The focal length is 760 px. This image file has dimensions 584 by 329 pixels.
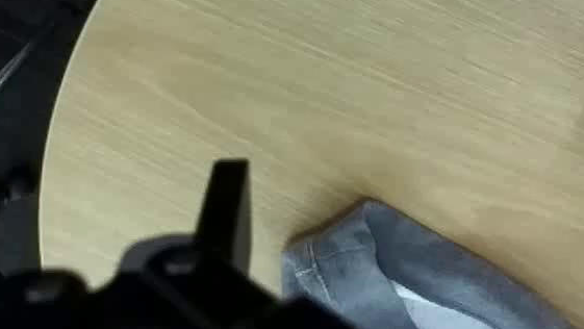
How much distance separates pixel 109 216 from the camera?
0.57 meters

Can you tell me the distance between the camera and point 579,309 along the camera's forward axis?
526mm

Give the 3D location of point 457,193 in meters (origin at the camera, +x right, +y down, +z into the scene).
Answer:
(0.108, 0.018, 0.500)

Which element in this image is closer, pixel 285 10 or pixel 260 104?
pixel 285 10

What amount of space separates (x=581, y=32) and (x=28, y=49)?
1.20m

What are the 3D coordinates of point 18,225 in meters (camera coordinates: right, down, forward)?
(-0.605, 0.132, 1.722)

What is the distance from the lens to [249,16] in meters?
0.47

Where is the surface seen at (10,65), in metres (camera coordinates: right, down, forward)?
(-0.519, -0.185, 1.414)

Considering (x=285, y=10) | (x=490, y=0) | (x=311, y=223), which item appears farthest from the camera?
(x=311, y=223)

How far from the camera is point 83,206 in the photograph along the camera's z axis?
1.873ft

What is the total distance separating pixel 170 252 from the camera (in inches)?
4.64

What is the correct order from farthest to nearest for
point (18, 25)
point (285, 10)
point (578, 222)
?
point (18, 25)
point (578, 222)
point (285, 10)

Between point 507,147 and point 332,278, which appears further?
point 332,278

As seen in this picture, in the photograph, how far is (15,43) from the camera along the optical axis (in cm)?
148.0

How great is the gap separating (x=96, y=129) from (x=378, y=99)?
20.0 cm

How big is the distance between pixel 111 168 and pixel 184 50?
0.11m

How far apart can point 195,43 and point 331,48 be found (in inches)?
3.50

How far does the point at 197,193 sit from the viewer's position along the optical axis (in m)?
0.54

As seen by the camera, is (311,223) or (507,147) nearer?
(507,147)

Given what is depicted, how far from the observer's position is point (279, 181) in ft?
1.72

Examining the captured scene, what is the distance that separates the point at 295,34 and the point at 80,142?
18.0 cm

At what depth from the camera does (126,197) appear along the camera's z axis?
1.831ft

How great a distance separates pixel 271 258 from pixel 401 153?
0.426ft
